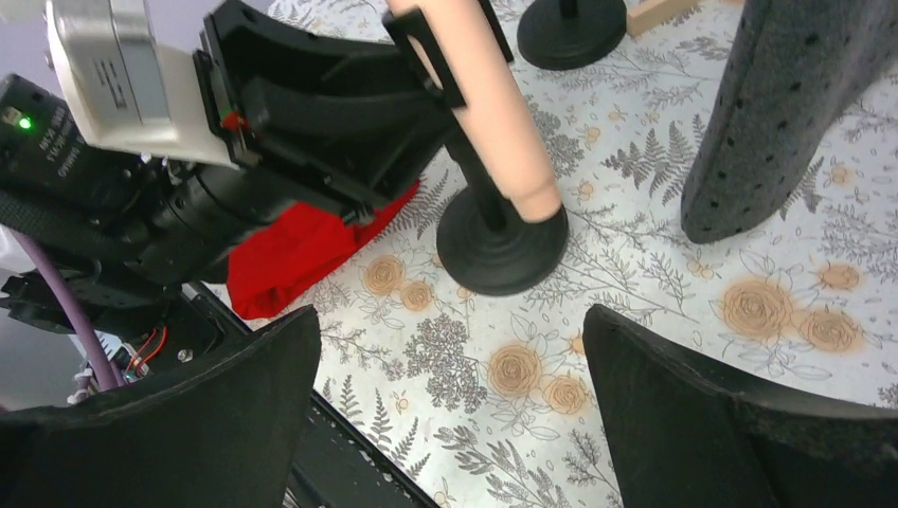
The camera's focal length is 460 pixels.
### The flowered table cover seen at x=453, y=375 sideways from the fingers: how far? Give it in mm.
Right 1 millimeter

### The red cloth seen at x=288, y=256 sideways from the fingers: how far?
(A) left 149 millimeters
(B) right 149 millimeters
A

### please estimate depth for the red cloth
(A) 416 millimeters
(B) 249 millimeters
A

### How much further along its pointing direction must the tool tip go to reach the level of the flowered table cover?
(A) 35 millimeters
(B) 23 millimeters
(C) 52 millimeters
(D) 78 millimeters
D

